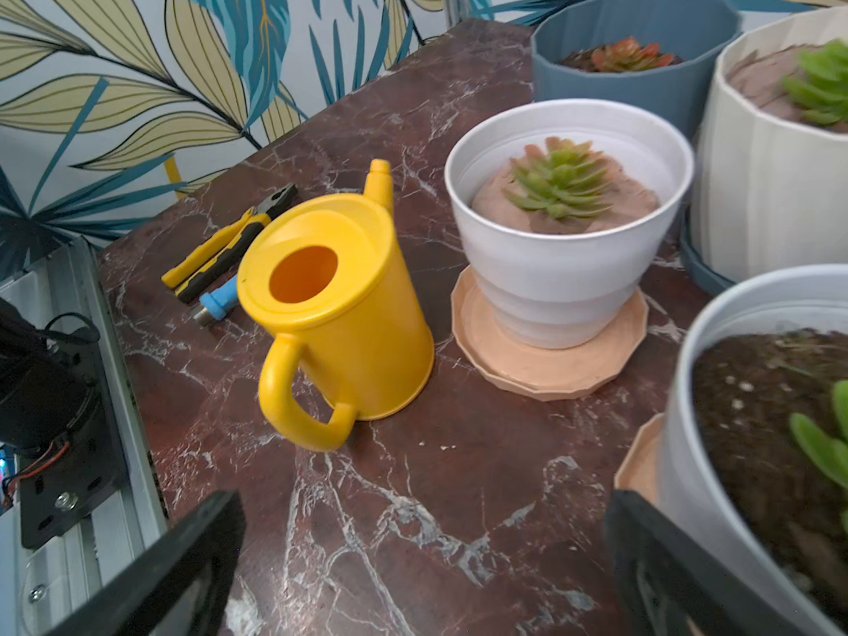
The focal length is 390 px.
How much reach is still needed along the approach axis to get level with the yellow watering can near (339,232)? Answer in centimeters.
15.0

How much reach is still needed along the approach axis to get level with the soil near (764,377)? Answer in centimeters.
6.3

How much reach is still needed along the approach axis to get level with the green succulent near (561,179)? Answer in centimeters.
16.4

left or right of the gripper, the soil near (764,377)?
right

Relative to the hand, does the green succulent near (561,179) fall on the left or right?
right

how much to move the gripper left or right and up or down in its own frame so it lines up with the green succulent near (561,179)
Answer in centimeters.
right by 8.0, then up by 4.2

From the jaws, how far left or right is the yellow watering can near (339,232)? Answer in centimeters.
left by 4.8

